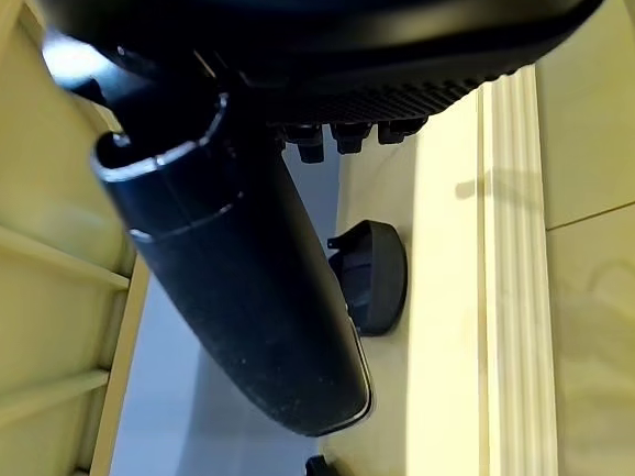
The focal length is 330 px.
Now find how far the surface at (311, 466) is from the surface at (466, 376). Answer in a sentence.
The straight-line distance between the surface at (466, 376) and the surface at (311, 466) is 13.0 in.
Give the range difference of the surface at (8, 235) relative to the surface at (283, 167). Answer in a sentence.
From the viewpoint, the surface at (8, 235) is farther than the surface at (283, 167) by approximately 8.0 in.
I'd like the distance from the camera to the surface at (466, 376). Answer in a sentence.
Seen from the camera, the surface at (466, 376) lies at a depth of 9.1 in.
Say which is nearer to the lens: the surface at (133, 221) or the surface at (490, 202). Answer in a sentence.
Of the surface at (133, 221) and the surface at (490, 202), the shallower in depth is the surface at (133, 221).
What's the distance from my viewpoint to the surface at (311, 466)? Answer in a sentence.
From the viewpoint of this photo, the surface at (311, 466) is 17.7 in away.
